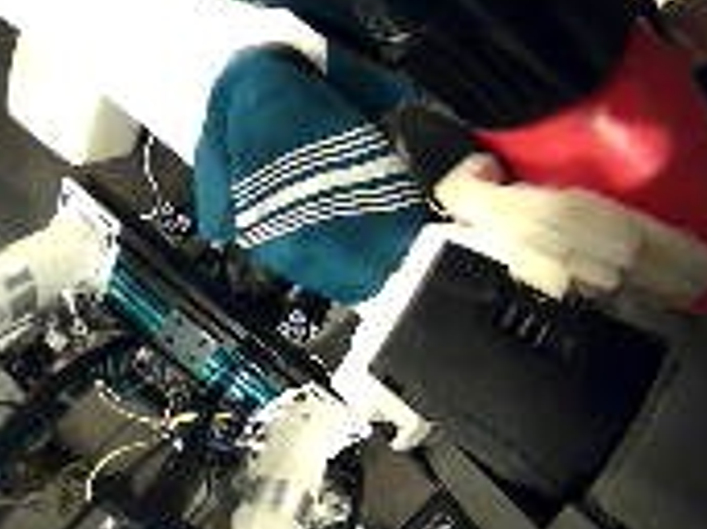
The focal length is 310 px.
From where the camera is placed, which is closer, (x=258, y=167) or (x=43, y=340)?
(x=258, y=167)

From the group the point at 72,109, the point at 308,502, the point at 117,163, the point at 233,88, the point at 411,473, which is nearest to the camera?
the point at 233,88

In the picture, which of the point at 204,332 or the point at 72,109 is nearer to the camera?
the point at 204,332

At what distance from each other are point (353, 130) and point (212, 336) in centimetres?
32.7

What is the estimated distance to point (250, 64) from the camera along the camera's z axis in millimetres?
211

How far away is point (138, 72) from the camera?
33.3cm

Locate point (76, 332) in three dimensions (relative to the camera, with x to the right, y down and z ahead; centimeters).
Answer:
(-49.6, 11.1, 41.6)

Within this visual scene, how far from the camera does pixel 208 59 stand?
32.4 centimetres

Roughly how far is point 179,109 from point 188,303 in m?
0.265

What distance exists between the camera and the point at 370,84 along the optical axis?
29.3 centimetres

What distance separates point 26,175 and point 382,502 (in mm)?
2967

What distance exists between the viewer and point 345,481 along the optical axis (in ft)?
4.218

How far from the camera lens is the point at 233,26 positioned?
306mm

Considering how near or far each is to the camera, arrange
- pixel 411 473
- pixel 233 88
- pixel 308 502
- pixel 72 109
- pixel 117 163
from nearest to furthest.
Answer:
pixel 233 88, pixel 308 502, pixel 72 109, pixel 117 163, pixel 411 473

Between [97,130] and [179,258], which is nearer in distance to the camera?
[179,258]

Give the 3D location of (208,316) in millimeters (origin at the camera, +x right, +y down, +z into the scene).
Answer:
(-195, 68, 391)

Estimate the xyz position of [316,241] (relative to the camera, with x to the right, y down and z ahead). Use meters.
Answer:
(-0.036, -0.023, 0.308)

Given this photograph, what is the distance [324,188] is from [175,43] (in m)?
0.299

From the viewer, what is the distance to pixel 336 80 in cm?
29.4

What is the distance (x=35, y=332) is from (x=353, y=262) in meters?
0.632

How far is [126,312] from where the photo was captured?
411 millimetres

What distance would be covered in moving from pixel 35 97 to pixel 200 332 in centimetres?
113.2

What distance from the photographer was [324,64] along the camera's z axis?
1.038ft
